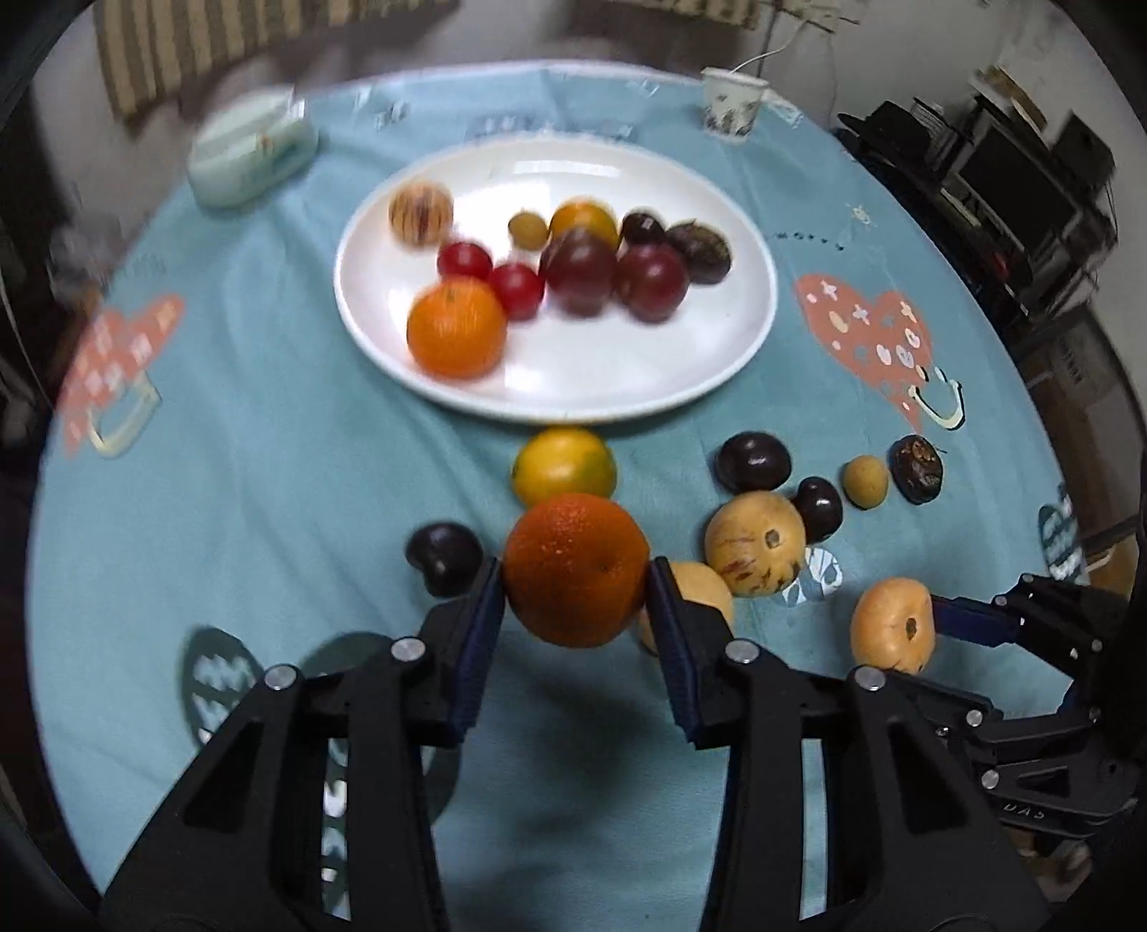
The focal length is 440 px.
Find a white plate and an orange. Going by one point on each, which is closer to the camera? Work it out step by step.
White plate: pixel (560, 387), depth ≈ 20.7 cm
Orange: pixel (575, 569), depth ≈ 10.8 cm
Depths: 10.8 < 20.7
Closer to the camera: orange
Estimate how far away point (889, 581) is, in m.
0.143
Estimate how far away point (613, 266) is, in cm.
20.3
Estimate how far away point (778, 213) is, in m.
0.318
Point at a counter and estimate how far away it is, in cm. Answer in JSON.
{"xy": [251, 467], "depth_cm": 17.3}
